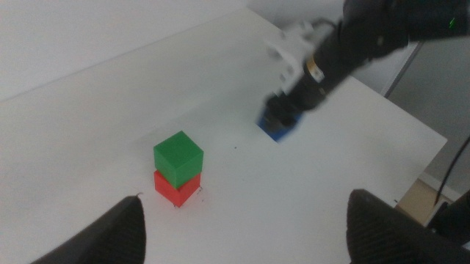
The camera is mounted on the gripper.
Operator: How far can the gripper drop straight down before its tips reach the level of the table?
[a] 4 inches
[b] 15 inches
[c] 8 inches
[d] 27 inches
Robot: [b] 15 inches
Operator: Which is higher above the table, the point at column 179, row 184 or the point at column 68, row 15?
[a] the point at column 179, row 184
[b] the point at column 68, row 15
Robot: [b] the point at column 68, row 15
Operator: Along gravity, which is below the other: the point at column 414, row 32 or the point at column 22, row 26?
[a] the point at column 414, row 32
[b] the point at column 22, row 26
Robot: [b] the point at column 22, row 26
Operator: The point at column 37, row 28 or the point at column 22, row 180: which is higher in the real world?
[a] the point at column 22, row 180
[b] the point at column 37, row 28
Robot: [b] the point at column 37, row 28
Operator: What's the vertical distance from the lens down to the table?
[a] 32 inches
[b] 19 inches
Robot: [b] 19 inches
